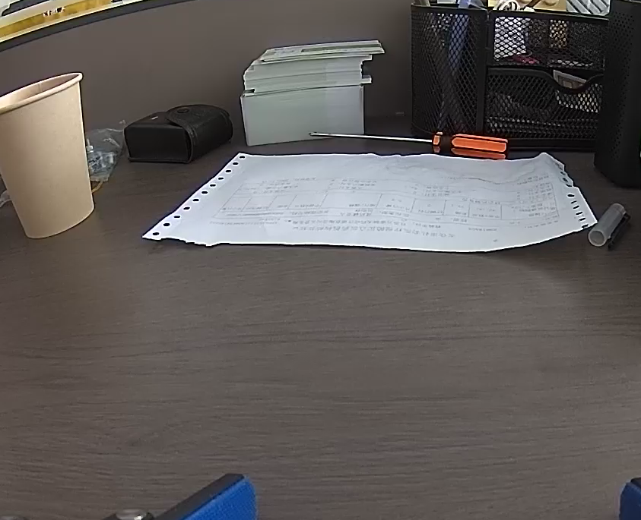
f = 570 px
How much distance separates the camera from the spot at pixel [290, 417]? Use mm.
182 mm
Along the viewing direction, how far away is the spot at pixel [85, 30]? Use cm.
45.3 cm
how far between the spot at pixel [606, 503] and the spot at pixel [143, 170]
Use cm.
40.0 cm
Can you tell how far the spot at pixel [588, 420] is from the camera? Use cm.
16.2 cm
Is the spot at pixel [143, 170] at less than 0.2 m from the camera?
no
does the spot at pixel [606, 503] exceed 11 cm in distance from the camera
yes
